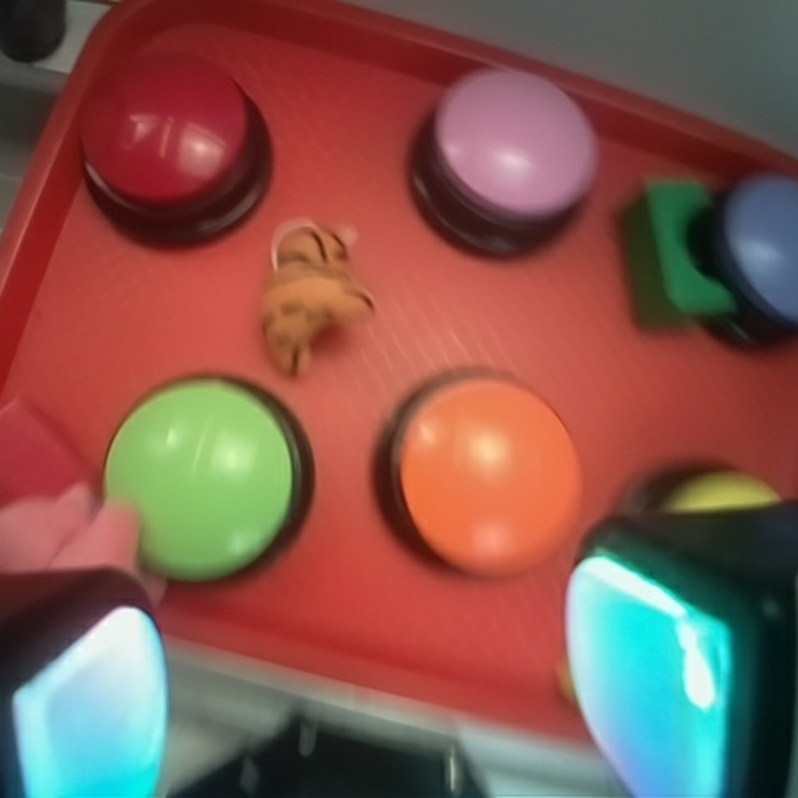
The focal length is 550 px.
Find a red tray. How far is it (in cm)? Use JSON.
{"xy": [92, 316], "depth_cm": 24.1}
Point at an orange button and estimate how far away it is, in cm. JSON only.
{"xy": [487, 466], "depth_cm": 21.5}
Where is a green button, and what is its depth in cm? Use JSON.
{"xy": [203, 456], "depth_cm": 20.7}
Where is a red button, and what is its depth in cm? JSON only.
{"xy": [165, 123], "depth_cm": 22.1}
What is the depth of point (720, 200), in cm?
24.3
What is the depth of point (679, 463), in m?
0.255
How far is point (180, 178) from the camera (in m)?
0.222
